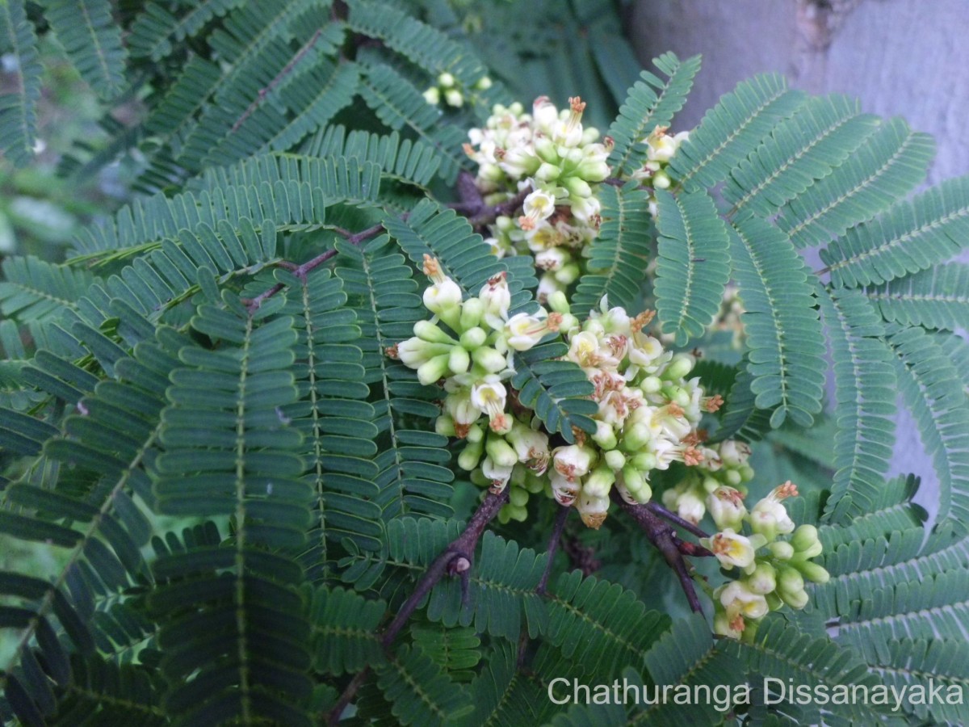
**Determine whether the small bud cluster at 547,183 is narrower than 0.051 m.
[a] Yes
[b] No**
a

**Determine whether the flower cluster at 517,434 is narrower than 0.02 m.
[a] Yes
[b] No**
b

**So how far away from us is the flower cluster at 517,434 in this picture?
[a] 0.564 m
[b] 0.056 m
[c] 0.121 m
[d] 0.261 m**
c

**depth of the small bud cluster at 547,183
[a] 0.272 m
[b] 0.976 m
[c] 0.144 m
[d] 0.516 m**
c

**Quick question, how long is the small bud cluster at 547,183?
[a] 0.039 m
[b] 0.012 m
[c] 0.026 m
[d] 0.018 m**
a

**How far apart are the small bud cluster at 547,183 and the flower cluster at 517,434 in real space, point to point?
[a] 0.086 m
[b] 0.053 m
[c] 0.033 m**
b

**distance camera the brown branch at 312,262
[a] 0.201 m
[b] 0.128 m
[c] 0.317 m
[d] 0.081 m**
b

